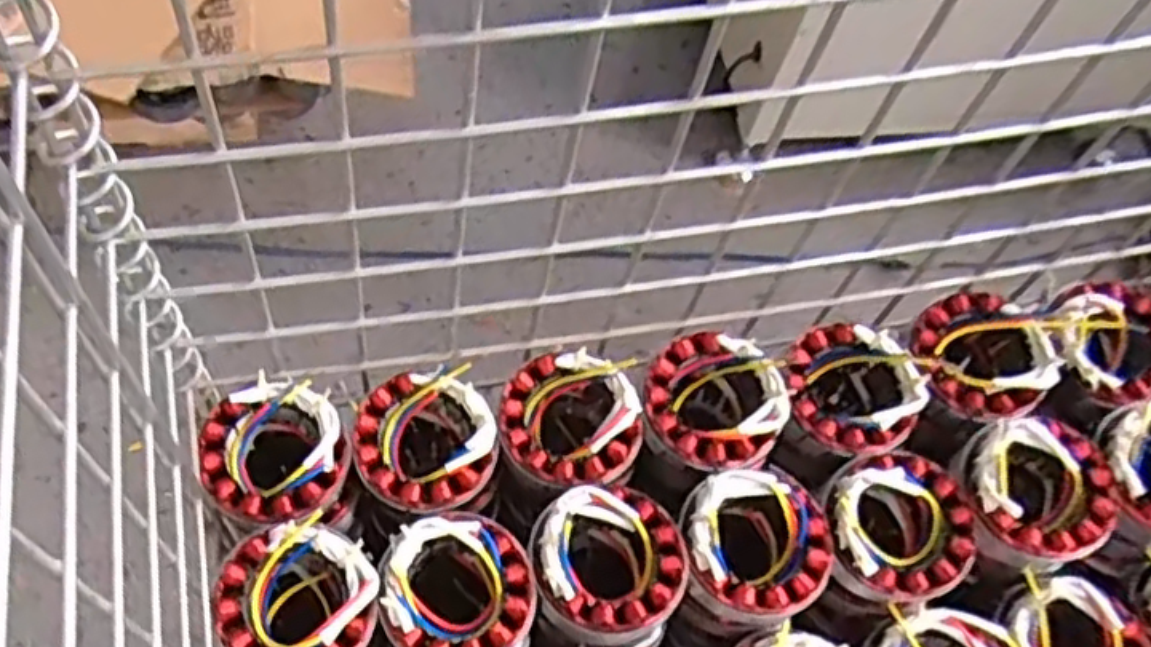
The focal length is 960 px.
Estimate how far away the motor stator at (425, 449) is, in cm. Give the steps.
Opposite edges: (423, 373), (423, 515)
Real span ≈ 8.7 cm
Span in pixels = 515 - 373 = 142 px
Distance = focal length * real span / span in pixels = 960 * 8.7 / 142 = 58.8 cm
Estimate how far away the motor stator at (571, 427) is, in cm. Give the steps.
Opposite edges: (497, 418), (641, 418)
Real span ≈ 8.8 cm
Span in pixels = 641 - 497 = 144 px
Distance = focal length * real span / span in pixels = 960 * 8.8 / 144 = 58.7 cm
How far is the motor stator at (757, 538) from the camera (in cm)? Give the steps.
Opposite edges: (757, 468), (757, 628)
Real span ≈ 9.4 cm
Span in pixels = 628 - 468 = 160 px
Distance = focal length * real span / span in pixels = 960 * 9.4 / 160 = 56.4 cm
